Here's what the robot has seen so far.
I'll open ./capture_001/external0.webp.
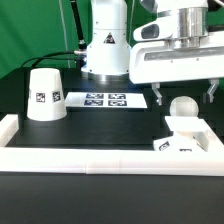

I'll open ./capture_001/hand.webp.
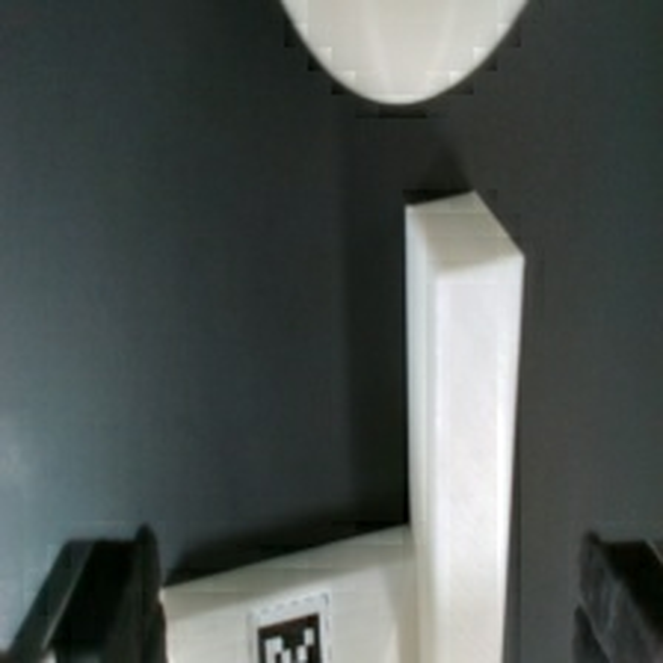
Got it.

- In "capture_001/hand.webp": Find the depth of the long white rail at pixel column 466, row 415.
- 11.8 cm.
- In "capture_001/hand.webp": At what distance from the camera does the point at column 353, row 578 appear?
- 15.3 cm.
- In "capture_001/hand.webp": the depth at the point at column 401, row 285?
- 14.2 cm.
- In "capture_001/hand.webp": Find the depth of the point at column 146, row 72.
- 11.9 cm.
